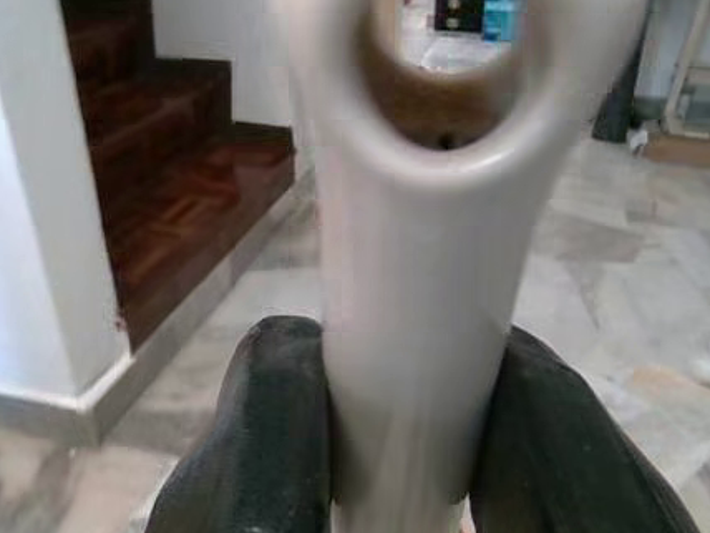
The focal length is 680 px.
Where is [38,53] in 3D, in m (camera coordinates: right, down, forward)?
(-0.409, -0.274, 0.884)

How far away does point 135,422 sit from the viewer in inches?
46.31

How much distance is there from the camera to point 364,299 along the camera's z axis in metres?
0.067

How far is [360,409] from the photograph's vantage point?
7.6 cm

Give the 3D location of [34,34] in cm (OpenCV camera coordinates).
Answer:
(-41.0, -29.7, 87.4)

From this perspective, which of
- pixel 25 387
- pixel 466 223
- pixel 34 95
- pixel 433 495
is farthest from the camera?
pixel 25 387

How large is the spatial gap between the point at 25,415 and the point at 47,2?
26.06 inches

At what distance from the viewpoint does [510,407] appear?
0.078 m

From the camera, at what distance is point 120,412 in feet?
3.852

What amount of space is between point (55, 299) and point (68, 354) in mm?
103

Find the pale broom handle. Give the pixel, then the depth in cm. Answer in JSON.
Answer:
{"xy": [420, 291], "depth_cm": 6.5}

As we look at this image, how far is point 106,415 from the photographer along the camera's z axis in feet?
3.722

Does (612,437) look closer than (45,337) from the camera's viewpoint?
Yes

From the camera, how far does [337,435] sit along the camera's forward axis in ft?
0.262

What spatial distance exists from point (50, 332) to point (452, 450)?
3.467 feet

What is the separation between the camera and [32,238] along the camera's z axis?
0.933 metres

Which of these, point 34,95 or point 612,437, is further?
point 34,95

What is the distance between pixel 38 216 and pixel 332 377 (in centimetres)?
95.6
